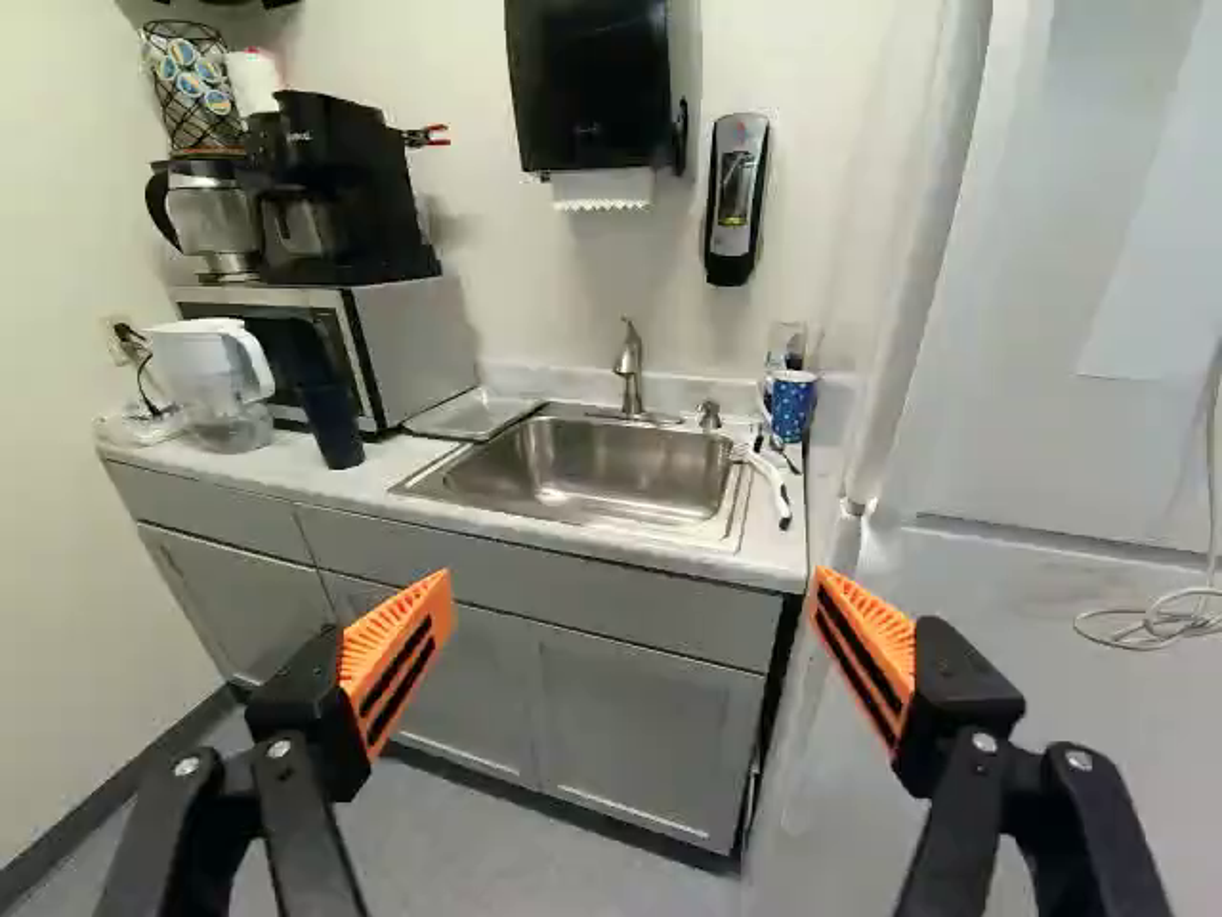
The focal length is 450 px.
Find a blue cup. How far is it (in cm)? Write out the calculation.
Position in the image: (791, 383)
Edge pixels: (794, 371), (794, 442)
Apparent size = 442 - 371 = 71 px
Physical size: about 14.2 cm
Depth = focal length * physical size / apparent size = 450 * 14.2 / 71 = 90.0 cm
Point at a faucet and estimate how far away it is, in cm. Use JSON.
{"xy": [634, 409], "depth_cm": 106.0}
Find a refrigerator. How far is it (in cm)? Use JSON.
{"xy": [1020, 478], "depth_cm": 33.9}
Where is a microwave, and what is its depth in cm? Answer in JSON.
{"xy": [396, 342], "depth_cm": 95.3}
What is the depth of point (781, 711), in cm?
63.7
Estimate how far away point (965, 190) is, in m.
0.258
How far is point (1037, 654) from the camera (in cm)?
39.0
